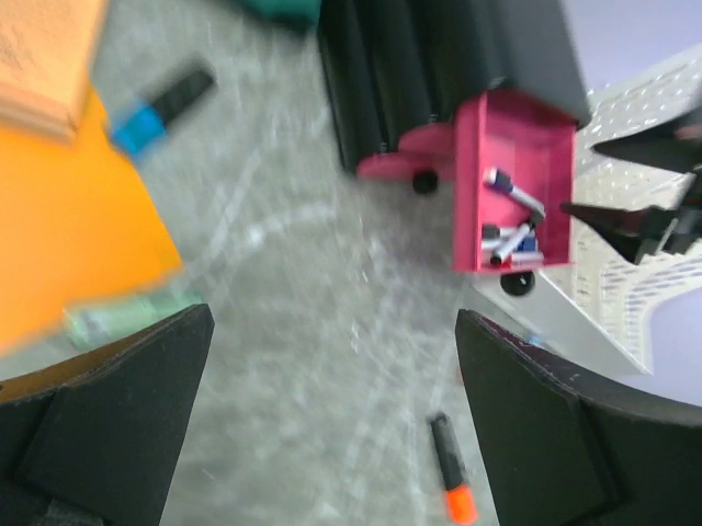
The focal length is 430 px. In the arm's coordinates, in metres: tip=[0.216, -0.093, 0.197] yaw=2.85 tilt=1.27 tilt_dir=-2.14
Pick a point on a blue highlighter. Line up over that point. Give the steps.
Blue highlighter: pixel (145, 126)
Going straight down, the gripper lands at: (151, 348)
Error right in the picture ~ -0.031 m
Error up in the picture ~ 0.151 m
Picture right, in the arm's axes = (cos(yaw), sin(yaw)) = (cos(2.85), sin(2.85)) = (-0.958, 0.287)
Picture up, in the arm's axes = (-sin(yaw), cos(yaw)) = (-0.287, -0.958)
Move = error right * picture right + error up * picture up = -0.031 * (-0.958, 0.287) + 0.151 * (-0.287, -0.958) = (-0.014, -0.154) m
Goal = tip + move = (0.216, -0.093) + (-0.014, -0.154) = (0.202, -0.247) m
Distance to move = sqrt((-0.014)**2 + (-0.154)**2) = 0.155 m
Lined up already (within 0.02 m)? 0.155 >= 0.02, so no
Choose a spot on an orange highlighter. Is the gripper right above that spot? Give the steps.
Orange highlighter: pixel (459, 493)
Going straight down, the gripper lands at: (151, 348)
Error right in the picture ~ 0.303 m
Error up in the picture ~ -0.123 m
Picture right, in the arm's axes = (cos(yaw), sin(yaw)) = (cos(2.85), sin(2.85)) = (-0.958, 0.287)
Picture up, in the arm's axes = (-sin(yaw), cos(yaw)) = (-0.287, -0.958)
Move = error right * picture right + error up * picture up = 0.303 * (-0.958, 0.287) + (-0.123) * (-0.287, -0.958) = (-0.255, 0.205) m
Goal = tip + move = (0.216, -0.093) + (-0.255, 0.205) = (-0.039, 0.112) m
Distance to move = sqrt((-0.255)**2 + 0.205**2) = 0.327 m
Lined up (within 0.02 m)? 0.327 >= 0.02, so no
